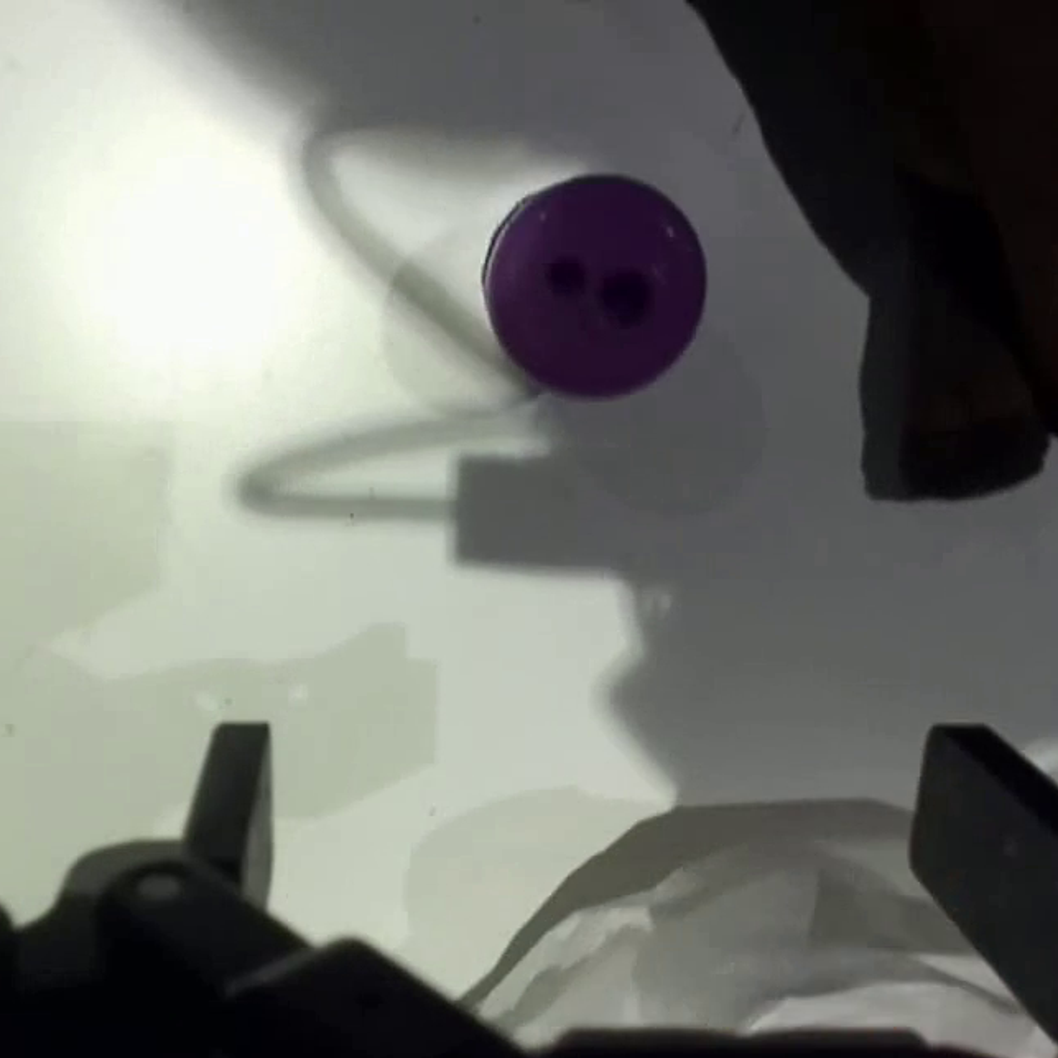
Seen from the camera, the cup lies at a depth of 25.1 cm.
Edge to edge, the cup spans 4.5 cm.
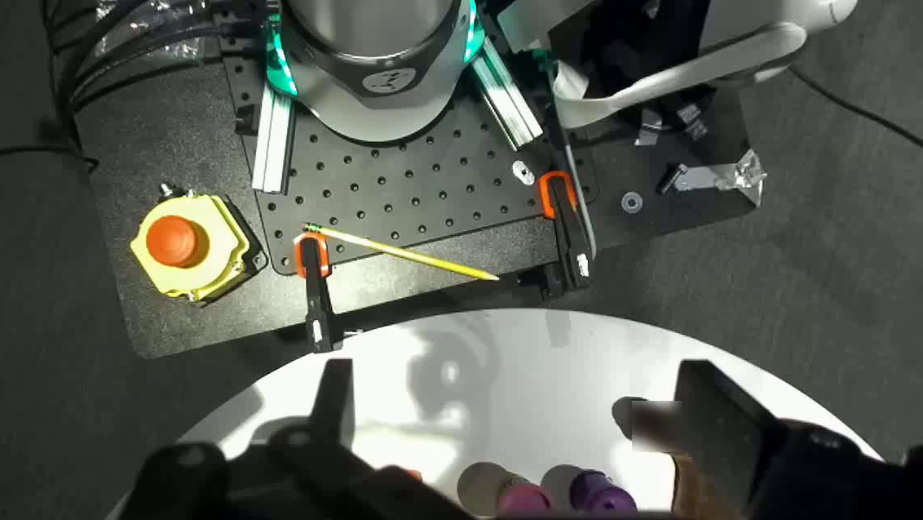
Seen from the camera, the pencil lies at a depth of 53.5 cm.
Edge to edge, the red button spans 4.1 cm.
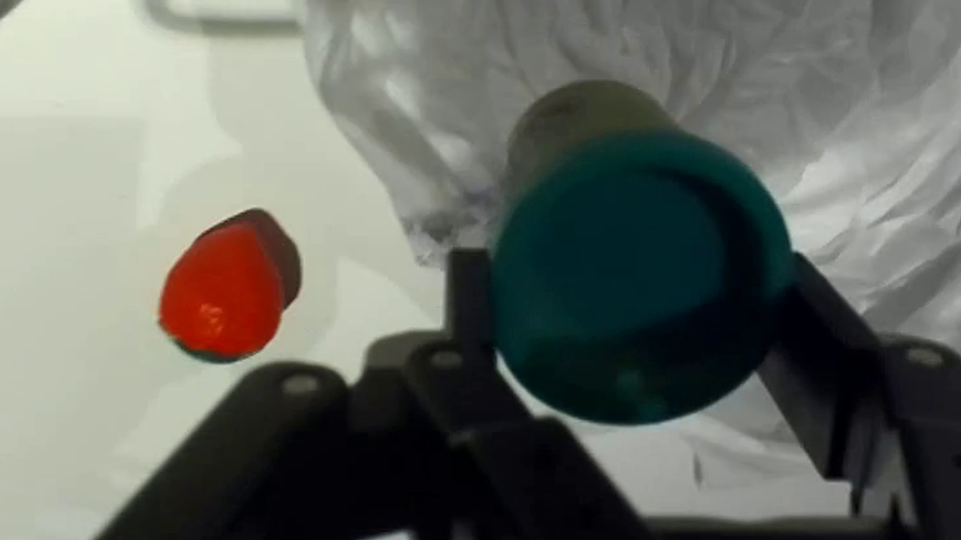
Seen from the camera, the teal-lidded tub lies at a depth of 15.9 cm.
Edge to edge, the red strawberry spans 5.8 cm.
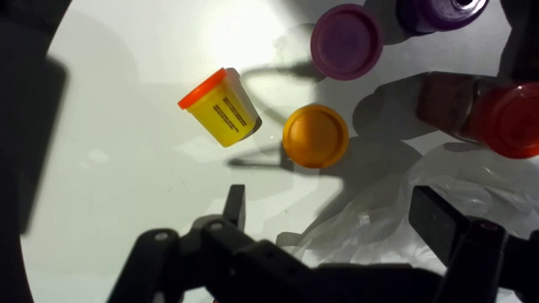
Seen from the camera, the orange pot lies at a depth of 24.4 cm.
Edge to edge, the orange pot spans 5.1 cm.
